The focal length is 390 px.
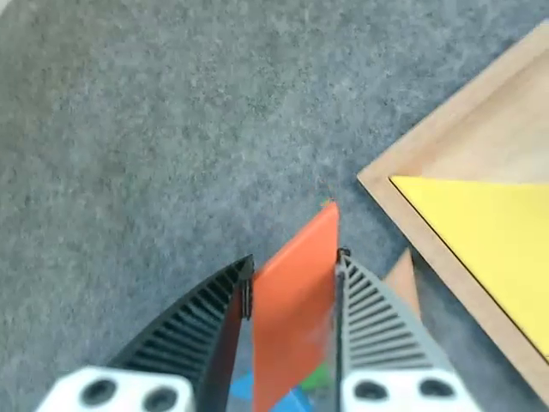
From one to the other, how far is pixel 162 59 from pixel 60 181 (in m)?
0.108

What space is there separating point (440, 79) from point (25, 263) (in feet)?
0.925

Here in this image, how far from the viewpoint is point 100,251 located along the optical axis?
24.2 cm

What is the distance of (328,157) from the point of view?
0.189 metres

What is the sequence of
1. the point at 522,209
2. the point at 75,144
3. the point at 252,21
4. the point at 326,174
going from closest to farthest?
the point at 522,209 → the point at 326,174 → the point at 252,21 → the point at 75,144

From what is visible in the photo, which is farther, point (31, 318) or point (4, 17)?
point (4, 17)

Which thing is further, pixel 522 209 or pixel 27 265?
pixel 27 265

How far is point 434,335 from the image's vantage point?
0.539 ft

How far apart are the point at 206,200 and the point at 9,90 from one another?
0.204 metres

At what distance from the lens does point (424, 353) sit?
3.17 inches

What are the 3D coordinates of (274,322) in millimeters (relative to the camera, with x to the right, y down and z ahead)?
(0, 38, 126)

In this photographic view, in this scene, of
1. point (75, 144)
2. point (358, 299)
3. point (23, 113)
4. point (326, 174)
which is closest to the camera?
point (358, 299)

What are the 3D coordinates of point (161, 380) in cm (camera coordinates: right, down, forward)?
(-2.1, 3.3, 7.4)

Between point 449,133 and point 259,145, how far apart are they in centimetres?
9.1

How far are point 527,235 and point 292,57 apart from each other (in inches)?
5.31

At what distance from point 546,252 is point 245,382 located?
142mm

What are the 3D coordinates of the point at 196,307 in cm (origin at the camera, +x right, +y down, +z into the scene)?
(-2.0, 2.6, 10.0)

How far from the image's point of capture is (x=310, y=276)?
0.396 ft

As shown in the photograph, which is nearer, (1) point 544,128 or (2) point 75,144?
(1) point 544,128

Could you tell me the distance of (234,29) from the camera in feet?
0.716

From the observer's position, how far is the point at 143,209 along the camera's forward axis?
23.1cm

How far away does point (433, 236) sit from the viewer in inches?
6.22

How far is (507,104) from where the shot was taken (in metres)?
0.159
